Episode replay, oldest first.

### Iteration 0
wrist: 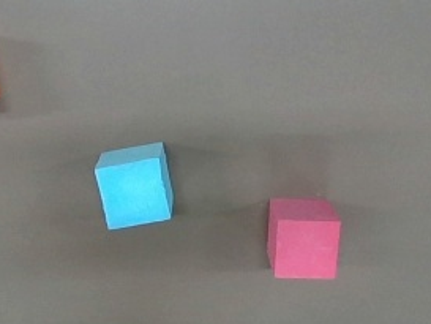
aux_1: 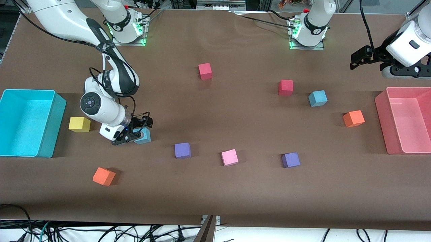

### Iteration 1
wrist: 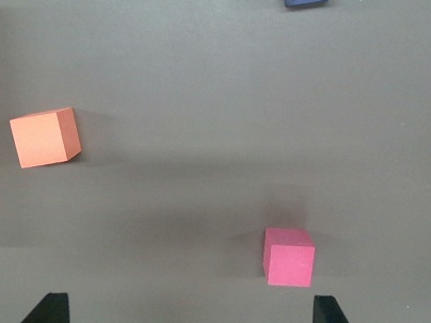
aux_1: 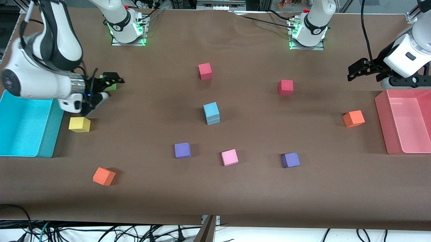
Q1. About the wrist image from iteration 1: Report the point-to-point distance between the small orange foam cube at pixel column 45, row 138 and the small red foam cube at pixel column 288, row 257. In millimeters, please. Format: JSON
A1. {"result_mm": 345}

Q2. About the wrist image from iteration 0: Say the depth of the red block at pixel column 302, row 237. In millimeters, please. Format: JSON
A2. {"result_mm": 564}

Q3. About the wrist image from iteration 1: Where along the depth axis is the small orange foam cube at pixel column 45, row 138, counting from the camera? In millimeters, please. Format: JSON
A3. {"result_mm": 507}

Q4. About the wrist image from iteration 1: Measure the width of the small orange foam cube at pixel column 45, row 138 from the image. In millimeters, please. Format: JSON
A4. {"result_mm": 79}

